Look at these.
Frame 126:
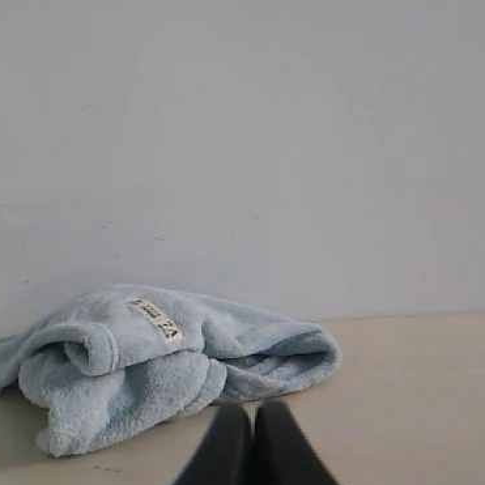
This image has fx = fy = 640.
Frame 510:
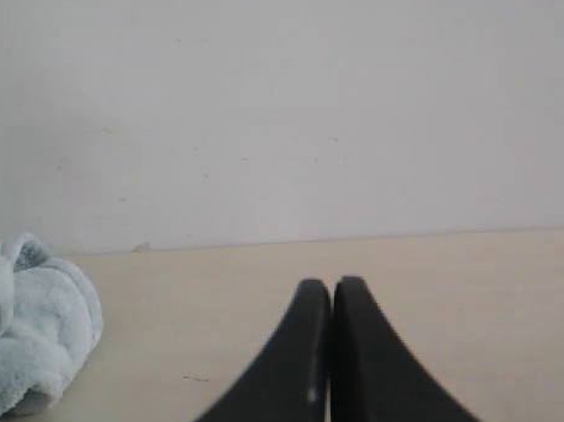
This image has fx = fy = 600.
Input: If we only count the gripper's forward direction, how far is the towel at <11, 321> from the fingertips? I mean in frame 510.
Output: 261 mm
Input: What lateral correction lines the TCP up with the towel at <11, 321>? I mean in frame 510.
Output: 223 mm left
